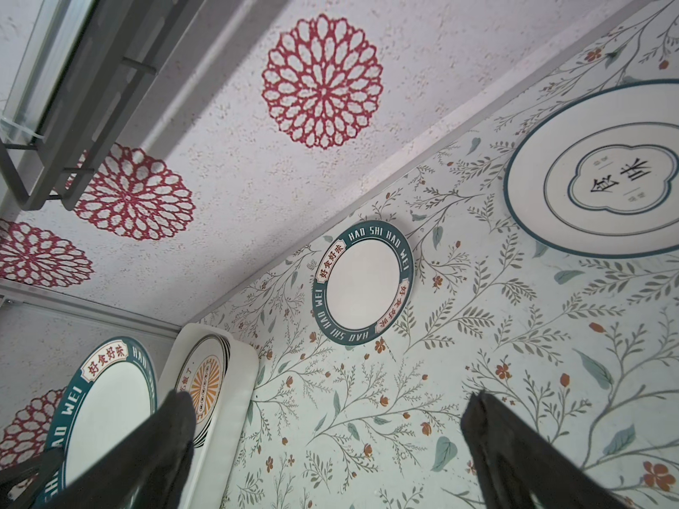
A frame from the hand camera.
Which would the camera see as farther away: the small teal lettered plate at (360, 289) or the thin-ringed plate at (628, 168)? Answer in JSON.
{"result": "small teal lettered plate"}
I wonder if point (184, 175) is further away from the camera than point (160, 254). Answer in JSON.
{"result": false}
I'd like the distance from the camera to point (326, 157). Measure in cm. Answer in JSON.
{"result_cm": 48.1}
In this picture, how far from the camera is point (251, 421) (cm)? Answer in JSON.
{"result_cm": 47.5}
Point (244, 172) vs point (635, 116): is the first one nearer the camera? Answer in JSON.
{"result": false}
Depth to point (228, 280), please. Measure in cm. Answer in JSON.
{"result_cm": 69.8}
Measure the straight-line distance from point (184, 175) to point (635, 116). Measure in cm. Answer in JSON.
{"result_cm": 58.4}
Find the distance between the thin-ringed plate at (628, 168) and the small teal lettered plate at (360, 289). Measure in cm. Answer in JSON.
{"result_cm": 31.4}
